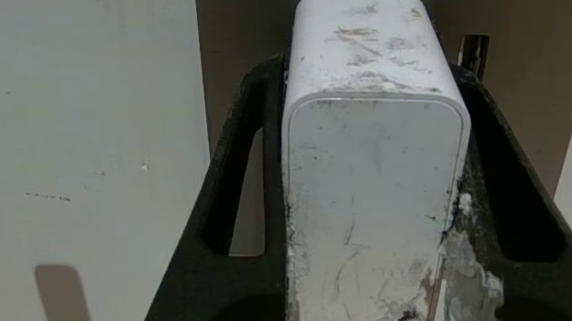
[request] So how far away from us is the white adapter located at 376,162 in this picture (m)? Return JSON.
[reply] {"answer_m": 0.101}
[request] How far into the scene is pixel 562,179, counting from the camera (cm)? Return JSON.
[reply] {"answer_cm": 15.0}
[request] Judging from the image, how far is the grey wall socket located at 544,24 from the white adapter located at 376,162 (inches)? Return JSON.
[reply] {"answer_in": 2.0}
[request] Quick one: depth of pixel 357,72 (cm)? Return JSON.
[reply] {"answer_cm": 9.7}
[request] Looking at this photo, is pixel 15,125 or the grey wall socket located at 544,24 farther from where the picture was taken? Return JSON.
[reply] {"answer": "pixel 15,125"}
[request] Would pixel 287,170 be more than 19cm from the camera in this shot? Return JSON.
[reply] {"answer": false}
